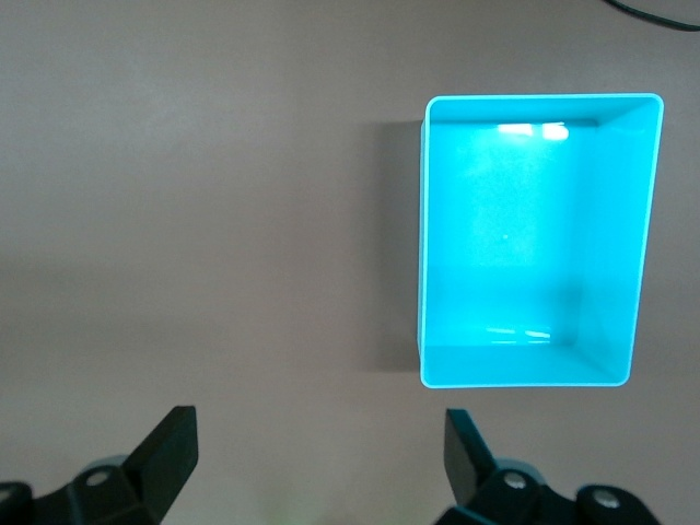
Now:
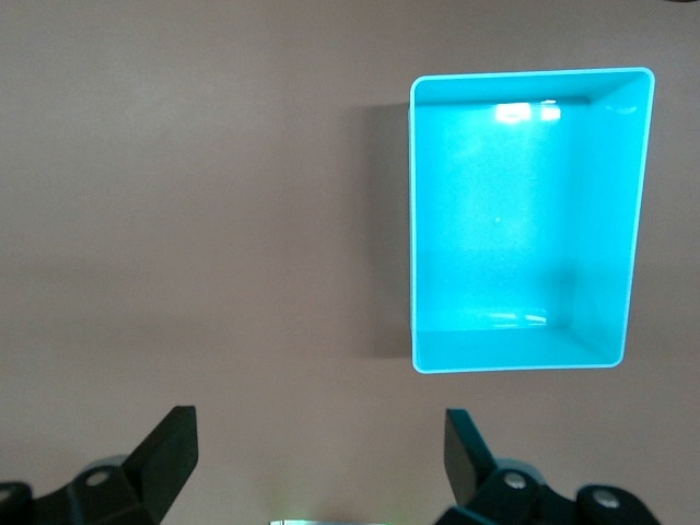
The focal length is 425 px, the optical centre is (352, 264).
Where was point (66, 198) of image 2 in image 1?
[79, 205]
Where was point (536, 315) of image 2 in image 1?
[541, 332]
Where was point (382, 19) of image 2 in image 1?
[397, 39]
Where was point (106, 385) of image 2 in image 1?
[111, 392]
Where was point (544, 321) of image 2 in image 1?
[548, 337]
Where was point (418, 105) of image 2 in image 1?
[432, 123]
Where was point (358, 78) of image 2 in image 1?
[372, 95]
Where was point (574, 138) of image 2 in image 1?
[582, 159]
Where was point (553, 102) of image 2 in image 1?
[562, 123]
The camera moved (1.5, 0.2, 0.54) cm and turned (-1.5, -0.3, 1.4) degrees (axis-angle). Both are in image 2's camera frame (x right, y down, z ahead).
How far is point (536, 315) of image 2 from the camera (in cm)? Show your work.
Match in image 1: (541, 332)
Lens distortion: small
With the camera's turn undone = (541, 332) rotated by (1.5, 0.3, -1.4) degrees = (544, 316)
Shift in x = 544 − 536 = 8 px, too small to triangulate
Depth ≈ 57.2 cm
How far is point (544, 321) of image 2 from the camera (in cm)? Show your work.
Match in image 1: (548, 337)
Lens distortion: small
With the camera's turn undone = (548, 337) rotated by (1.5, 0.3, -1.4) degrees = (552, 321)
Shift in x = 552 − 544 = 8 px, too small to triangulate
Depth ≈ 57.3 cm
